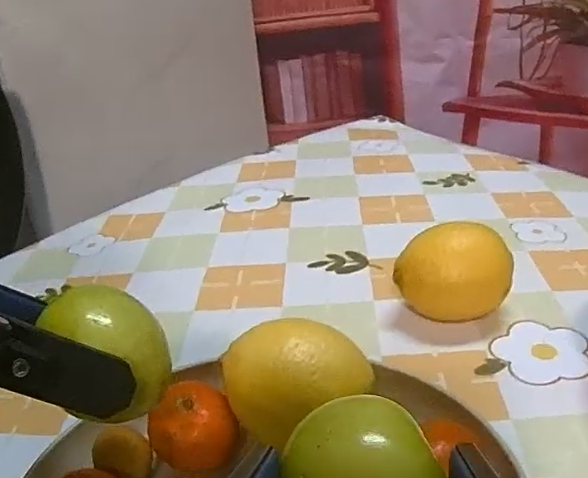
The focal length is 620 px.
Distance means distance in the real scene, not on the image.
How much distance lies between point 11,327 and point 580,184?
0.486 metres

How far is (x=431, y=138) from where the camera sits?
65.4 cm

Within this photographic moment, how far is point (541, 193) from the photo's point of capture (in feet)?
1.609

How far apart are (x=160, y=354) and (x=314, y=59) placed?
77.5 cm

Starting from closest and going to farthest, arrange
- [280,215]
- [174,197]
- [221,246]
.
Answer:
[221,246] < [280,215] < [174,197]

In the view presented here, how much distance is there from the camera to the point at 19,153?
4.042 feet

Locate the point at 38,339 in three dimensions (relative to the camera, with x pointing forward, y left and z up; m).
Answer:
(0.155, 0.069, -0.025)

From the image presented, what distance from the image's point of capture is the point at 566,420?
0.826 feet

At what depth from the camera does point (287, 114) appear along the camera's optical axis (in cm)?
94.3

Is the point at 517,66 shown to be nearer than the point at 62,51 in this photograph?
Yes

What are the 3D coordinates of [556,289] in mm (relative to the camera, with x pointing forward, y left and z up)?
(352, -160, -28)

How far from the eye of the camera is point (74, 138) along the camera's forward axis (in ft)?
4.304

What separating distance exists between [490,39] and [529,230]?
54.2 centimetres

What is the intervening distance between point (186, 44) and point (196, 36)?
2.6 cm

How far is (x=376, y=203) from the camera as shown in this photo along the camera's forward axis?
0.498 m

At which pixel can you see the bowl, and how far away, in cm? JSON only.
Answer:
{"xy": [476, 423], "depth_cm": 22.2}

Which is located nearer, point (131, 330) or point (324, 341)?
point (131, 330)

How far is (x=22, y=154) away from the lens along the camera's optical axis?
1.244 metres
